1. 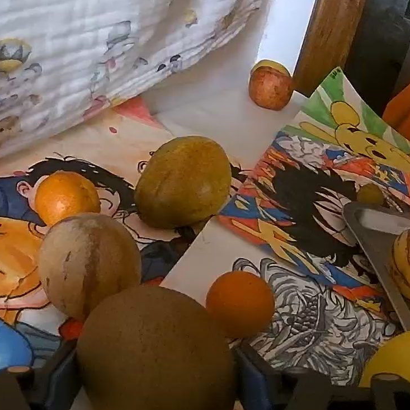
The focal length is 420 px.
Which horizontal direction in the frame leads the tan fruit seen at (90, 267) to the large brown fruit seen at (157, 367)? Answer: Right
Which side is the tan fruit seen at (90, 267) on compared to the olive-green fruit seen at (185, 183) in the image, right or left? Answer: Left
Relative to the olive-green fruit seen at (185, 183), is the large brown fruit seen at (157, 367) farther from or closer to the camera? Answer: Closer
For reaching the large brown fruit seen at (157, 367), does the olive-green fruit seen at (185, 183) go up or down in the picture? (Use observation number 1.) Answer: Down
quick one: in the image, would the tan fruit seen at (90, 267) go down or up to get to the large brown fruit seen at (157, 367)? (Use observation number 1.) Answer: Down
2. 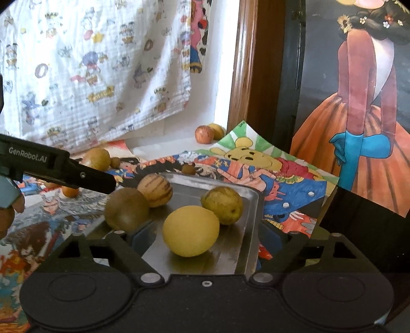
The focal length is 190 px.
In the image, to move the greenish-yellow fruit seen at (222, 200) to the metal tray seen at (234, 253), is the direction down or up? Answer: Down
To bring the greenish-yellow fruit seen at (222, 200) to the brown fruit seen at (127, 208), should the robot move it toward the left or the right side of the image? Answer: Left
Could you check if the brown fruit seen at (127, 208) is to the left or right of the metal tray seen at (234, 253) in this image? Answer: Left
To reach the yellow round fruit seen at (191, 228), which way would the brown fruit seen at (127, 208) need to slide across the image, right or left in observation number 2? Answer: Right
